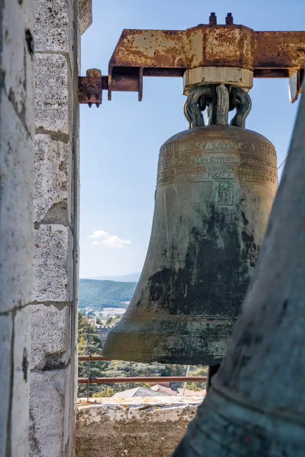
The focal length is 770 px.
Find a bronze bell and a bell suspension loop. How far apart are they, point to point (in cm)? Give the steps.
Bronze bell: pixel (201, 235), depth ≈ 291.6 cm
Bell suspension loop: pixel (217, 105), depth ≈ 311.3 cm
Difference in the image plane ≈ 53.0 cm
Depth difference = 311.3 − 291.6 = 19.7 cm
Straight-line distance = √(difference in the image plane² + depth difference²) = √(53.0² + 19.7²) = 56.5 cm
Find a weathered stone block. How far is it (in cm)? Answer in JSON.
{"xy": [53, 180], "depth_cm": 284.4}
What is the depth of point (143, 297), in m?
2.944
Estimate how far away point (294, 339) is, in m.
1.520
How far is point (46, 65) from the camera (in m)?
2.877
